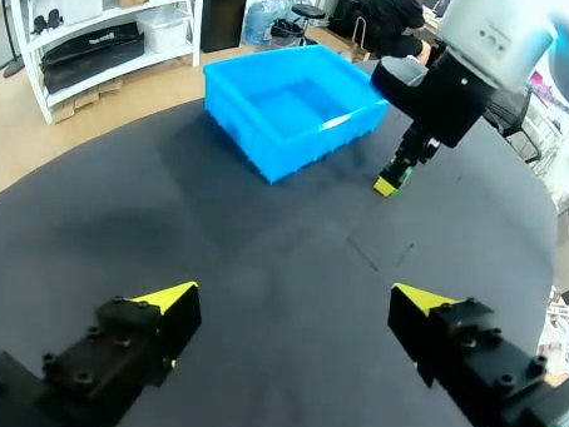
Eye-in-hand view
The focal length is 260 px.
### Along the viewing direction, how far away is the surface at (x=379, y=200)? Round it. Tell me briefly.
From the viewpoint of this photo, the surface at (x=379, y=200) is 32 cm away.

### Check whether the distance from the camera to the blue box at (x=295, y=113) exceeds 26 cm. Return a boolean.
true

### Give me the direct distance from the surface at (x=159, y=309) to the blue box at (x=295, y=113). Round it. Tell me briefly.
The Euclidean distance from the surface at (x=159, y=309) to the blue box at (x=295, y=113) measures 35 cm.

